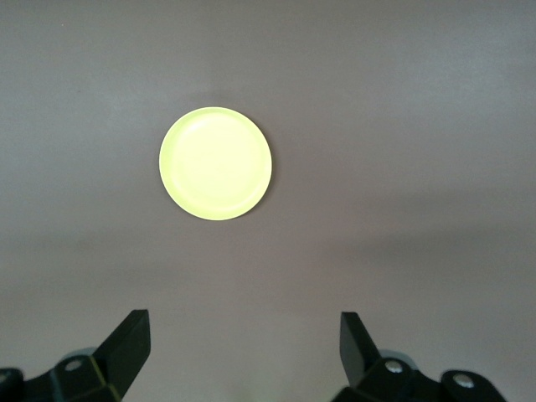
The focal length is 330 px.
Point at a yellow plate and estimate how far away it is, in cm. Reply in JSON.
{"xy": [214, 152], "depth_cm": 54.2}
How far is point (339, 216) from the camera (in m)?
0.561
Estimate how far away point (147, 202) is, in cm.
56.7
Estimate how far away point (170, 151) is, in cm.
53.8
